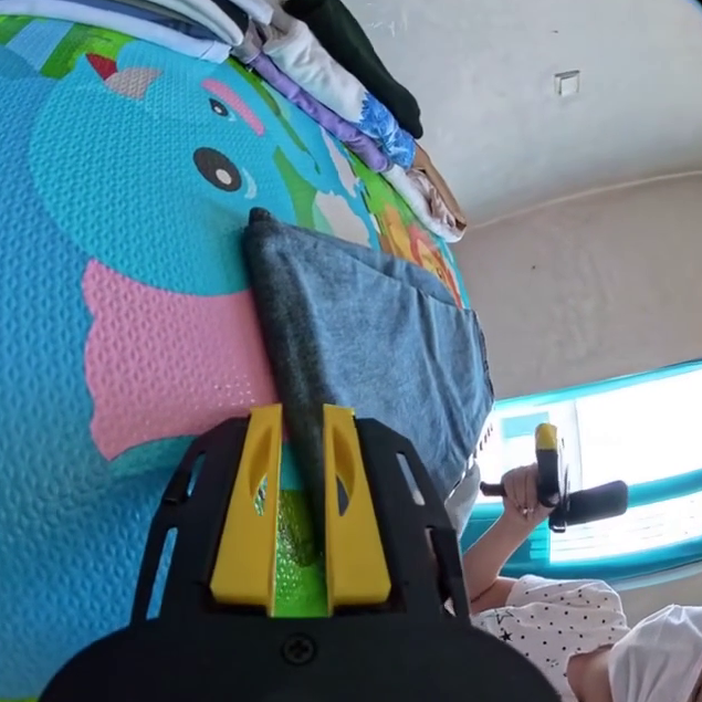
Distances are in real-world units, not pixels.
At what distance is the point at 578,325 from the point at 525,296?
44.2 centimetres

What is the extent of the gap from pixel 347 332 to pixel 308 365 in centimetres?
9.7

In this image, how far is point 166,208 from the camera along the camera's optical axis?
7.74 inches

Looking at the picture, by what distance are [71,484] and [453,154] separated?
1757mm

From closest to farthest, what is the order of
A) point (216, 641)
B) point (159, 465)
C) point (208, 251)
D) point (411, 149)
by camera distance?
1. point (216, 641)
2. point (159, 465)
3. point (208, 251)
4. point (411, 149)

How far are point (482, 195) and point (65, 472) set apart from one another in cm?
221.5

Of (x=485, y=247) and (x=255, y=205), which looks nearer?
(x=255, y=205)

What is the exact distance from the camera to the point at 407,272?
538 millimetres

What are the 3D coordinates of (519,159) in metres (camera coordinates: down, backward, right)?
(-1.069, -1.442, 0.943)

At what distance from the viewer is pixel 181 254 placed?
199 millimetres

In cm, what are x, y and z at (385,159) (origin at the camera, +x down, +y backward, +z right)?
(-47.0, -70.0, 9.5)

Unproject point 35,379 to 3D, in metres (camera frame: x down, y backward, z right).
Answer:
(0.007, -0.097, -0.146)

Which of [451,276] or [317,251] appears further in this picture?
[451,276]

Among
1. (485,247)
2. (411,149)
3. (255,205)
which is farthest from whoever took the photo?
(485,247)

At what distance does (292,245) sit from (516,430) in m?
2.681

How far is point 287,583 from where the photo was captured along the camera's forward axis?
0.630 feet

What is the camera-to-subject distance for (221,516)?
0.218ft

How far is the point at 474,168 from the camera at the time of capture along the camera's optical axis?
1.496 m

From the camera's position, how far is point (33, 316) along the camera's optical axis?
0.102 m

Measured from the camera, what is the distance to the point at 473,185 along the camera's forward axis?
1669 millimetres

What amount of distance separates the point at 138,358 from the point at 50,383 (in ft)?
0.174

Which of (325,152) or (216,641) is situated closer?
(216,641)

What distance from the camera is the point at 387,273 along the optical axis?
0.479m
